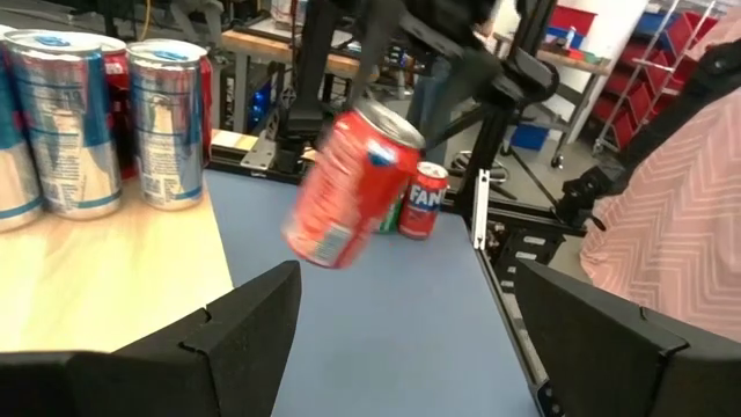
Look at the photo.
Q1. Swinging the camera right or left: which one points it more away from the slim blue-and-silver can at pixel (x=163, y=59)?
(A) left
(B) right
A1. B

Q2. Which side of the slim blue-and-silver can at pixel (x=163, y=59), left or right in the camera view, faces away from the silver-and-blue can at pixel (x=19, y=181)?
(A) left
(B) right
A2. B

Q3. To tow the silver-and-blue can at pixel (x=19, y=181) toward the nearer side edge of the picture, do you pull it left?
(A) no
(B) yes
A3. B

